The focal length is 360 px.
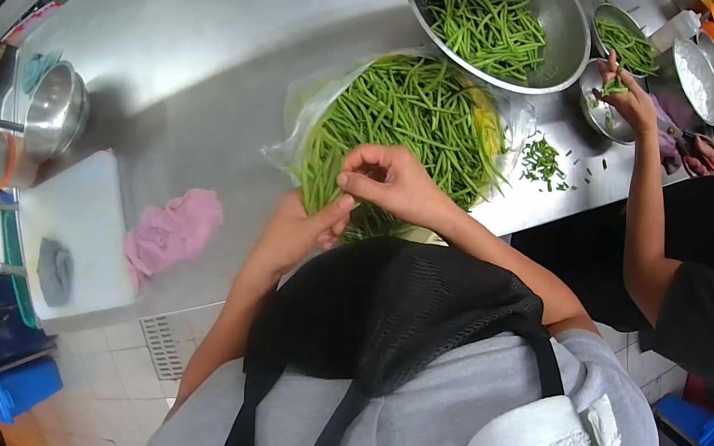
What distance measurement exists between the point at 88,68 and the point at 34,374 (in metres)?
2.16

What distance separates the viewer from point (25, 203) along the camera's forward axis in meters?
0.66

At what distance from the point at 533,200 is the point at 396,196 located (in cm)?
36.1

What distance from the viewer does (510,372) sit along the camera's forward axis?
191 mm

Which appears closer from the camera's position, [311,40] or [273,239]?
[273,239]

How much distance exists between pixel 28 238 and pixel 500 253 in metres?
1.05

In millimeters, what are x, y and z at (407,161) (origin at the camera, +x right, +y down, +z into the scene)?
(55, -66, 376)

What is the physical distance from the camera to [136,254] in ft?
1.95

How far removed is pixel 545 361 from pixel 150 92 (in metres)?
0.81

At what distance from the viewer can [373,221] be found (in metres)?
0.55

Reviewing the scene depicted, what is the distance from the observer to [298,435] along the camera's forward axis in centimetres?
18.1

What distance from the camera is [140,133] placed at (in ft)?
2.12

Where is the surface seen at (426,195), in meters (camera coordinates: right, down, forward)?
(0.074, -0.030, 0.374)

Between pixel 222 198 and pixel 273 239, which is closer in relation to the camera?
pixel 273 239

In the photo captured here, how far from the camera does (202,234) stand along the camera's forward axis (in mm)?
617

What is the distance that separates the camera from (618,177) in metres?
0.59

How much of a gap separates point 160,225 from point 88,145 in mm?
338

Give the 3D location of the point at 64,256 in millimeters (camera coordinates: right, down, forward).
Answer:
(-681, 71, 619)

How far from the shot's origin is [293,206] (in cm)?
39.0

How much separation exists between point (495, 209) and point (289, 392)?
50.0cm
